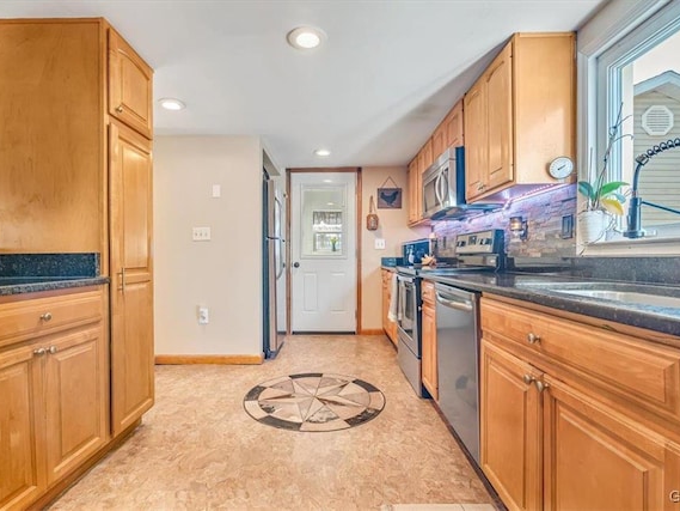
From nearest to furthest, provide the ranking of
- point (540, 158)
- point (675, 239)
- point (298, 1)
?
point (675, 239)
point (298, 1)
point (540, 158)

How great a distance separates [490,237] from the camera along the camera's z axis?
8.09 feet

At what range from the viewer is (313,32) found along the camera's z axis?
1698 mm

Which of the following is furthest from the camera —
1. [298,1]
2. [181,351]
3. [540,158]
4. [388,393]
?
[181,351]

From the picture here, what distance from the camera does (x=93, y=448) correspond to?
5.02 ft

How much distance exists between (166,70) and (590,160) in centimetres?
238

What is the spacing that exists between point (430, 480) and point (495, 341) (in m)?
0.73

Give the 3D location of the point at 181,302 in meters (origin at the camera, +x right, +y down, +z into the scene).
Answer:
(-1.49, 0.44, 3.15)

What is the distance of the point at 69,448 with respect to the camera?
1403 mm

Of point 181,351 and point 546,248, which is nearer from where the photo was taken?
point 546,248

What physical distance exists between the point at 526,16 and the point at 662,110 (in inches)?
28.3

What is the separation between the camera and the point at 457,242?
308 centimetres

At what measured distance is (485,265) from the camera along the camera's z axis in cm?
251

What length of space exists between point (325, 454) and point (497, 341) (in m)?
1.04

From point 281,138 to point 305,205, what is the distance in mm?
1372

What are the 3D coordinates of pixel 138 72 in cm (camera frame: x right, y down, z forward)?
(-113, -102, 187)

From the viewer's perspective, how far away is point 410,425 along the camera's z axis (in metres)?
2.05

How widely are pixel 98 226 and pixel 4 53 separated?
0.95 m

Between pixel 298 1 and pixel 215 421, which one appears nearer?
pixel 298 1

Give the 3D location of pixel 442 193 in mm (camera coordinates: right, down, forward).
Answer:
(807, -491, 2730)

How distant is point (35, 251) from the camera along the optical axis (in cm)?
159

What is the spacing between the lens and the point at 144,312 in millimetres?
1937

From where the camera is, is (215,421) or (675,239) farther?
(215,421)
